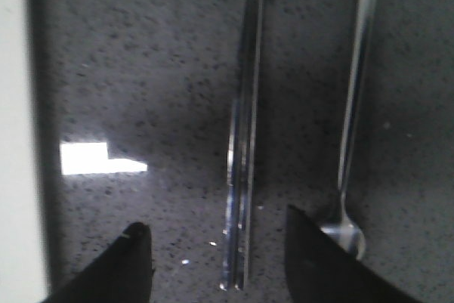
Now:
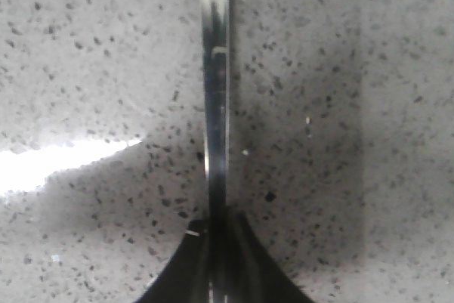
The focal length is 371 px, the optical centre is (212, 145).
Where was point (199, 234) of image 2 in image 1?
on the gripper
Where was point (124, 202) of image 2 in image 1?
[288, 119]
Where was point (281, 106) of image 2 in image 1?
[404, 61]
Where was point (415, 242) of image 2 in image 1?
out of view
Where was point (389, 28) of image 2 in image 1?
out of view
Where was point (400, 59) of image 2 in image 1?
out of view
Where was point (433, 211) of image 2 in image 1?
out of view
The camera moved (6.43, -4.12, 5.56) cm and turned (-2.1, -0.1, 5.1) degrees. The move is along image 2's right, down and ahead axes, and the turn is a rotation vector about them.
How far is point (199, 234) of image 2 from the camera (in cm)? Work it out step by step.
In image 1: it moves with the camera, so can't triangulate
Depth by eye ≈ 10.0 cm
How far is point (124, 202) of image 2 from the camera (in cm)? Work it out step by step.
In image 1: (288, 119)
Lens distortion: small
Without the rotation = (288, 119) rotated by (2.1, 0.1, -5.1) degrees = (286, 99)
Parallax in x = 286 - 124 = 162 px
Pixels from centre = 286 - 212 = 74 px
Depth = (focal length * move right - pixels from centre * move ahead) / parallax = (371 * 6.43 - 74 * 5.56) / 162 = (2385.53 - 411.44) / 162 = 1974.09 / 162 = 12.2 cm
